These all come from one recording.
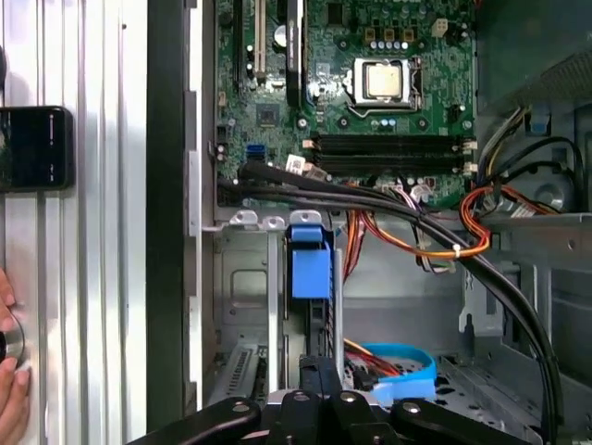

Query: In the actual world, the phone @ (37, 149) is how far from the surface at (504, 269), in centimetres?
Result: Approximately 46.3cm.
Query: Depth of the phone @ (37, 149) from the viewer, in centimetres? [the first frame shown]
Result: Approximately 34.2cm.
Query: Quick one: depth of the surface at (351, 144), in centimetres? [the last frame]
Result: Approximately 34.1cm.
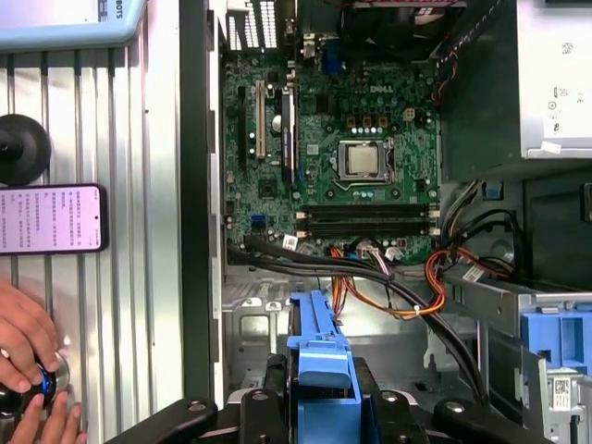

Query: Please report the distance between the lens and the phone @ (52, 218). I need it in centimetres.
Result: Approximately 41.5cm.
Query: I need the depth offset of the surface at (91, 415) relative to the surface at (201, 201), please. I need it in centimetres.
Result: Approximately 16.9cm.
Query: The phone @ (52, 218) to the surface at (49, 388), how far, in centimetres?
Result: Approximately 18.9cm.
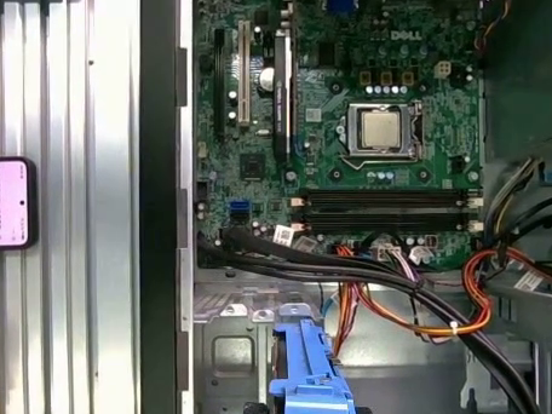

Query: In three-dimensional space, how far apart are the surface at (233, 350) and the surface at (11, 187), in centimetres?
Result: Approximately 23.5cm.
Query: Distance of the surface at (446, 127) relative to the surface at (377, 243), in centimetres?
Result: Approximately 12.0cm.
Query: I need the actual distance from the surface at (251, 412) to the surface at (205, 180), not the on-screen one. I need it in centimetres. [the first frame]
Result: Approximately 24.5cm.
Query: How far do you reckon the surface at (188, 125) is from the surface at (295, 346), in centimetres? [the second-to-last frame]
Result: Approximately 18.1cm.
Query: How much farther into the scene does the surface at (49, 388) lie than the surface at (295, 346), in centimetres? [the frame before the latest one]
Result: Approximately 25.2cm.
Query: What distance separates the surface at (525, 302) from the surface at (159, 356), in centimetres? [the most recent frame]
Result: Approximately 25.4cm.
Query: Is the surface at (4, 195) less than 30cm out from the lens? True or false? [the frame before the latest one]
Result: False.
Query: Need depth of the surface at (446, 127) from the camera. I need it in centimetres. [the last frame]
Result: Approximately 41.4cm.
